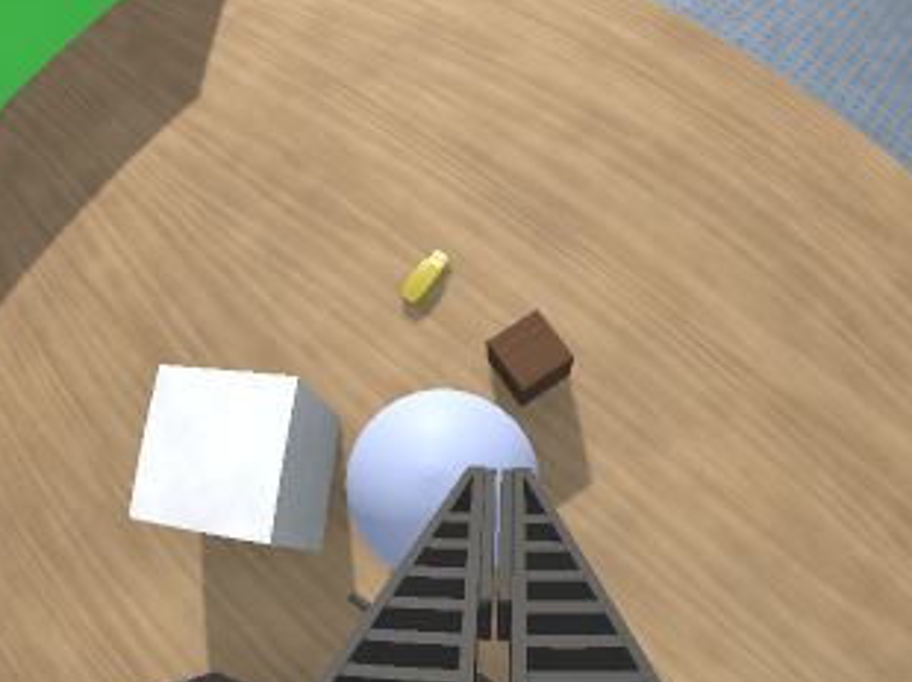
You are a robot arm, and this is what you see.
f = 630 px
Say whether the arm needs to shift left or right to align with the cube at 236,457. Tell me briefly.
Left, judging by the image.
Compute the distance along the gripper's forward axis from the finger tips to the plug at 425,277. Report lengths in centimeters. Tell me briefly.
Still 17.0 cm.
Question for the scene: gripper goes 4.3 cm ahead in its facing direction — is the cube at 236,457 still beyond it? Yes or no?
yes
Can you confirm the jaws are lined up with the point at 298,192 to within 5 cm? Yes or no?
no
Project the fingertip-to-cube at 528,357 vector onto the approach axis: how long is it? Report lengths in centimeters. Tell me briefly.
Looks like 12.4 cm.
